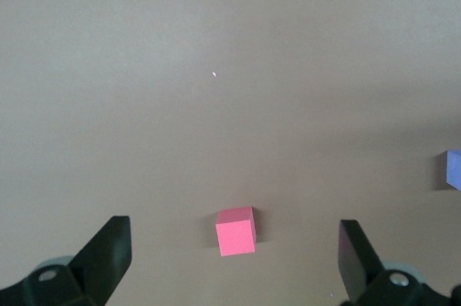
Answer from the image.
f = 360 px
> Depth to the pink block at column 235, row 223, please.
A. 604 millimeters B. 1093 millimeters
A
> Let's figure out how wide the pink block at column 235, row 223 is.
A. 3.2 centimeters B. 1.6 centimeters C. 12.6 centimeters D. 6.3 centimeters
D
